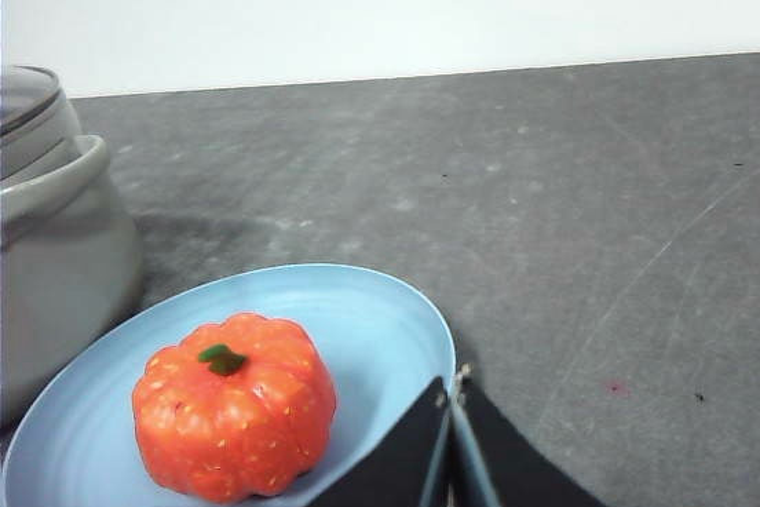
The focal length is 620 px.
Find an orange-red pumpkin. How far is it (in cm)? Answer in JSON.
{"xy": [236, 405], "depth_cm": 23.4}
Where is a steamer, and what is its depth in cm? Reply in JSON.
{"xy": [55, 254], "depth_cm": 29.6}
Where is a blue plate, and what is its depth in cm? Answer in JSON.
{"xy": [373, 323], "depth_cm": 34.4}
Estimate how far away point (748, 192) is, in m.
0.423
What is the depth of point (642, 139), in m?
0.518
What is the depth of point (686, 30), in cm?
67.1
